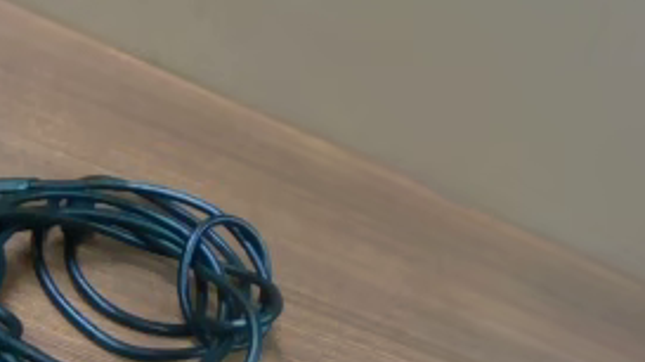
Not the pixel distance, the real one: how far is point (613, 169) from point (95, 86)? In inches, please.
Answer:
Approximately 17.2 in.
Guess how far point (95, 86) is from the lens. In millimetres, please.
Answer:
538 mm from the camera.
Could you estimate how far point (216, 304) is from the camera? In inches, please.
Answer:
15.4 in, roughly.
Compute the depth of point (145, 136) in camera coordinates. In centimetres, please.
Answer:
I'd estimate 51.3 cm.
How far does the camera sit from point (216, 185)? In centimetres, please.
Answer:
About 50.3 cm.
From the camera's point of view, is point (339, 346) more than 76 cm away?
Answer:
no
